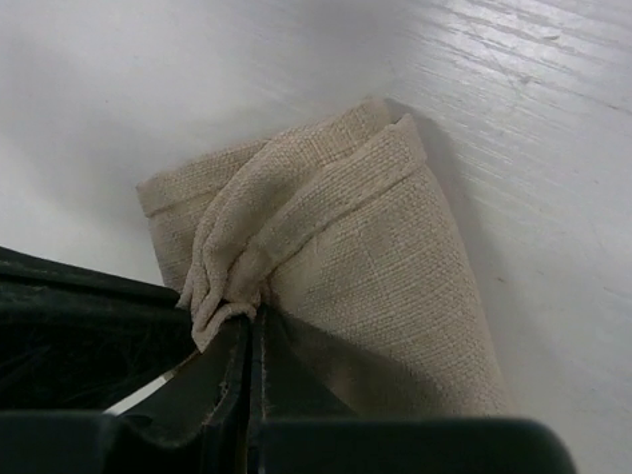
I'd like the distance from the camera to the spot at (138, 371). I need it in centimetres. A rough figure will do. around 12 centimeters
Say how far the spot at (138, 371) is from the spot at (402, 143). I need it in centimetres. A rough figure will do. around 8 centimeters
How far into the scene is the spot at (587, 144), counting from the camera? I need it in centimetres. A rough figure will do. around 11 centimeters
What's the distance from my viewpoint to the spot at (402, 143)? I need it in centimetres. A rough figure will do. around 11 centimeters
